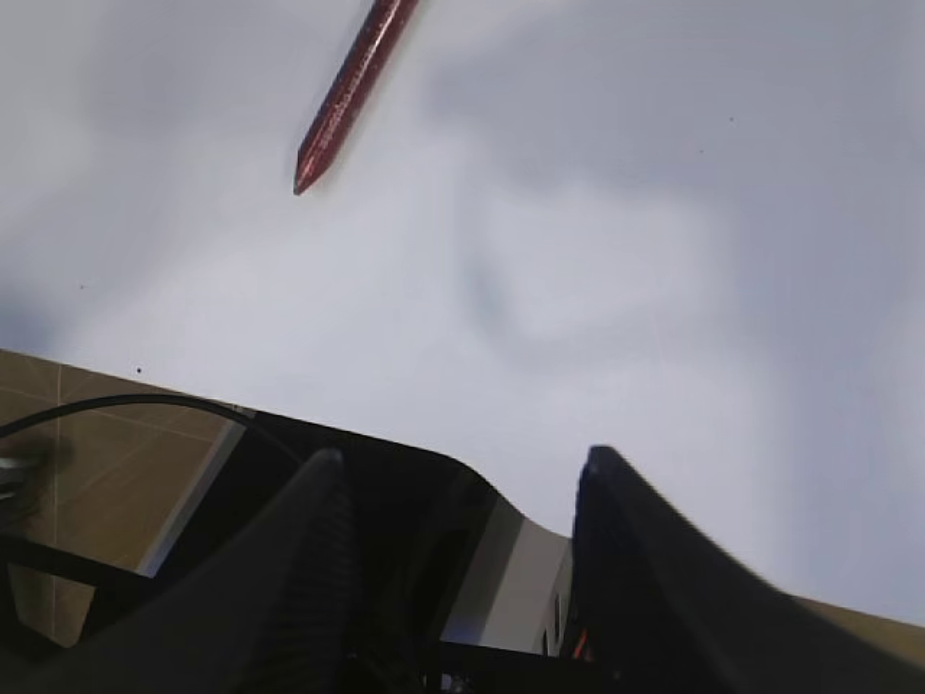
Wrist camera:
- In which direction and by how much should the end effector translate sideways to align with the red pen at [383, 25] in mm?
= 25 left
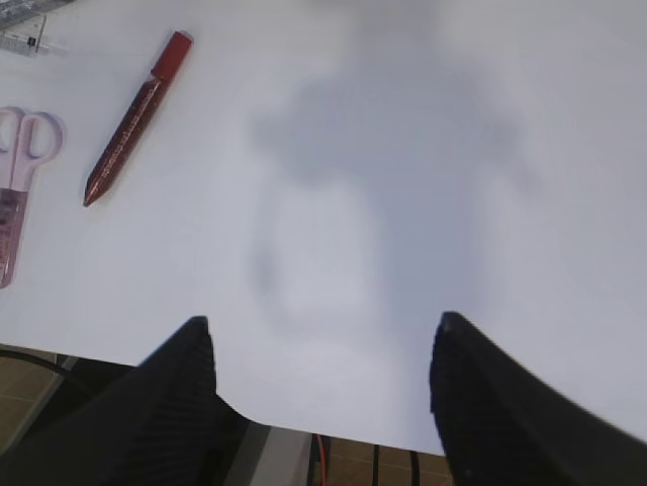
- In which direction and by how much should the end effector translate sideways to align with the pink-bladed scissors in mm?
= 200 left
